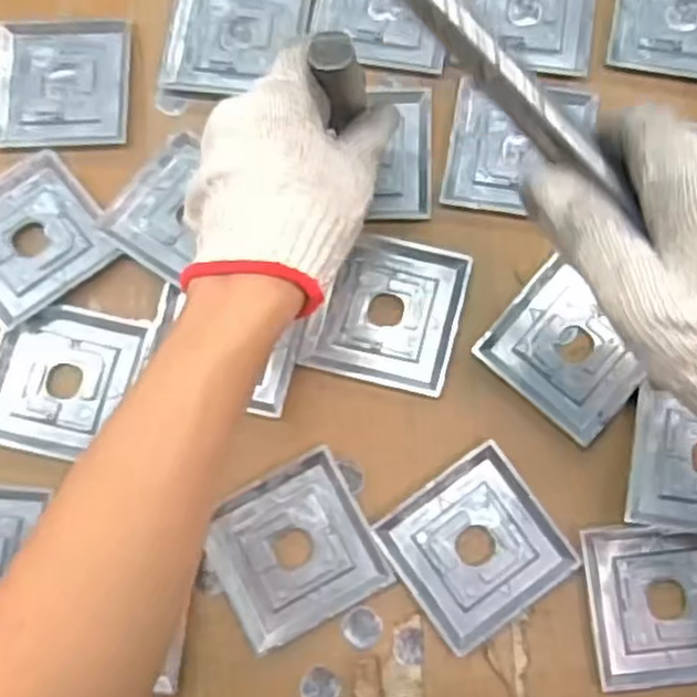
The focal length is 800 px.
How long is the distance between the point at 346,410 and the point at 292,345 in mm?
52

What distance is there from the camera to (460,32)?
0.303m

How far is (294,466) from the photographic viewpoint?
48.0 cm

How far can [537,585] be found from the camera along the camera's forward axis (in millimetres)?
448

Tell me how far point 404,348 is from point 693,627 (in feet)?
0.757

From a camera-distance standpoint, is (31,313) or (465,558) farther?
(31,313)

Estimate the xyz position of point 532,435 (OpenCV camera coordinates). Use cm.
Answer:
(11.1, 5.2, 46.6)

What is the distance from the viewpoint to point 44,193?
539 millimetres

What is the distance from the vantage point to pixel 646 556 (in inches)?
17.25

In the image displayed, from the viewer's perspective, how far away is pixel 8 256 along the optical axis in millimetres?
529

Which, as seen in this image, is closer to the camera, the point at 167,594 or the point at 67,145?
the point at 167,594

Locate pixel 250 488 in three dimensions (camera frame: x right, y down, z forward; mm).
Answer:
(-56, 83, 482)

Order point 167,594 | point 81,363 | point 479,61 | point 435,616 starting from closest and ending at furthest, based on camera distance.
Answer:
1. point 479,61
2. point 167,594
3. point 435,616
4. point 81,363

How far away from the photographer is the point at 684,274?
0.268m

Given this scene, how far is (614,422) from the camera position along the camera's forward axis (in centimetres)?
45.8

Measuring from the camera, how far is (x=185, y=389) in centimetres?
35.9

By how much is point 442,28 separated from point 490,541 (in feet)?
0.929

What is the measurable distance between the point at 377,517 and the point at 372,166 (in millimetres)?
199

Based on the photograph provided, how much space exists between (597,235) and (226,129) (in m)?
0.201

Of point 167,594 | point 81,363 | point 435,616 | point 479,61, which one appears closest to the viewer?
point 479,61

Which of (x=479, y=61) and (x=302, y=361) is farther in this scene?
(x=302, y=361)

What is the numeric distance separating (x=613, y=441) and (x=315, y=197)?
0.729ft

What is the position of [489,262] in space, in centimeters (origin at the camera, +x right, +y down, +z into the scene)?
(8.9, -5.3, 48.9)
